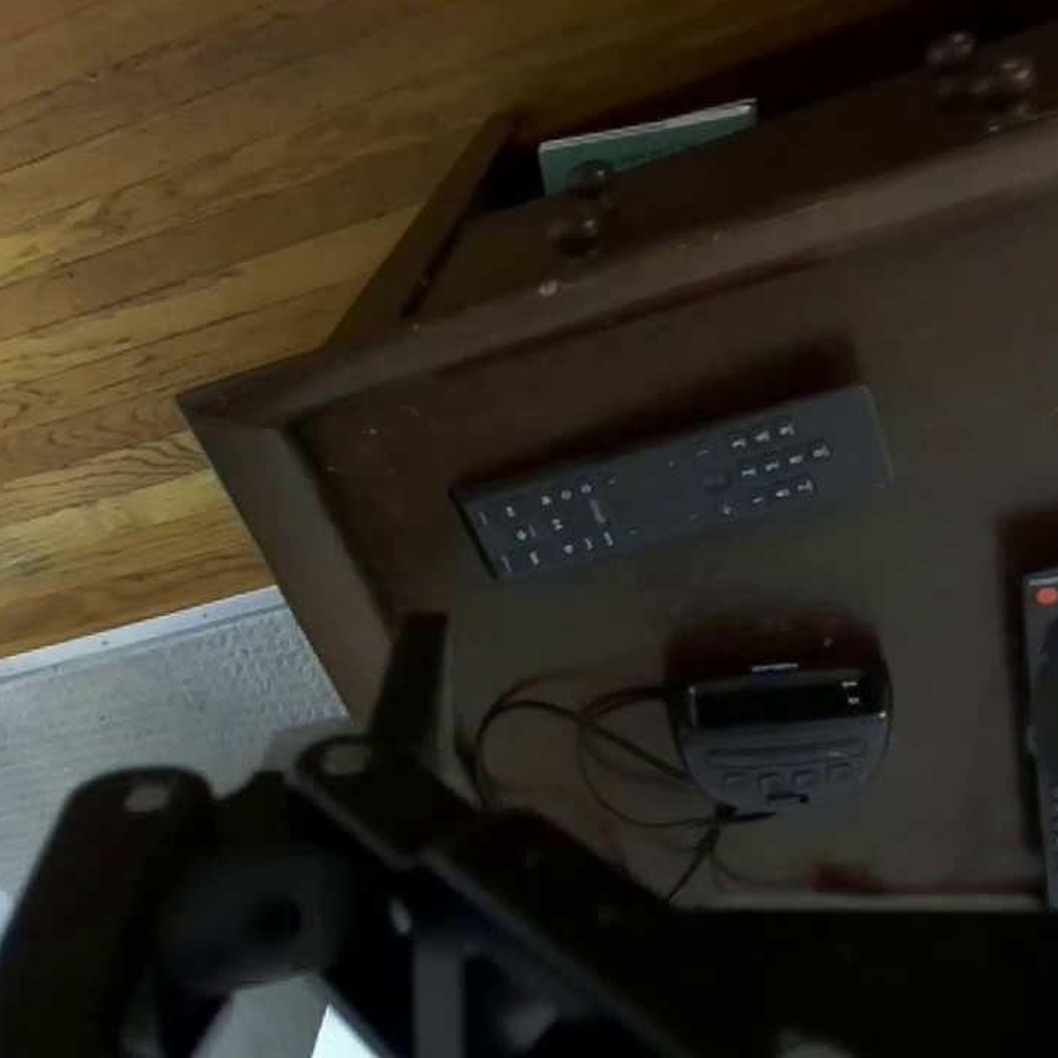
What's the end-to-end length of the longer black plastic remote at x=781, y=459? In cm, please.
17.1
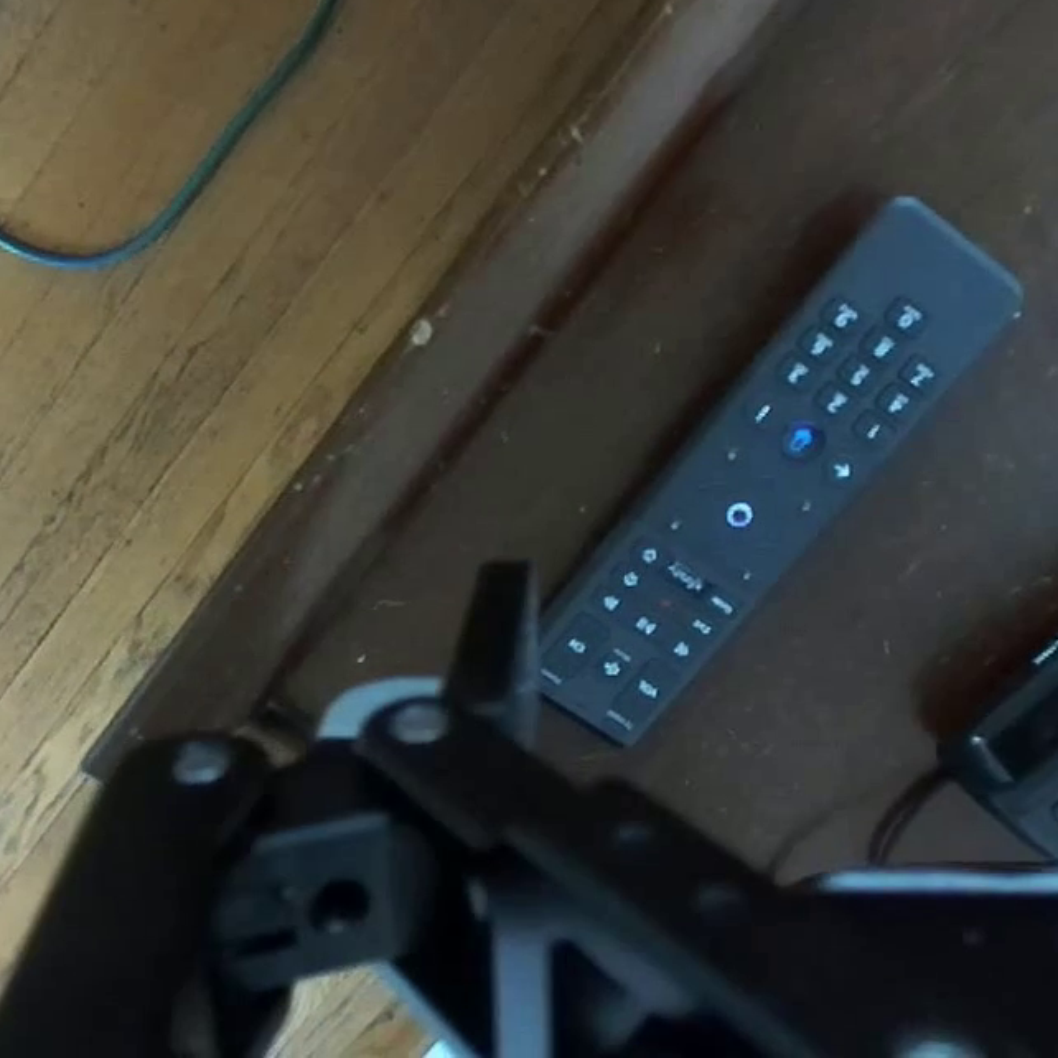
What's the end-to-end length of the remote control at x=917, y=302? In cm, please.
17.2
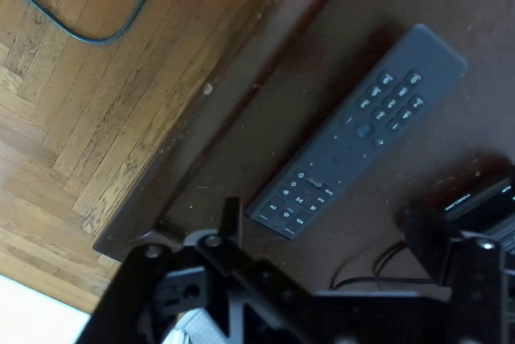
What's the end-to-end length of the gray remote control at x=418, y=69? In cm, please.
17.1
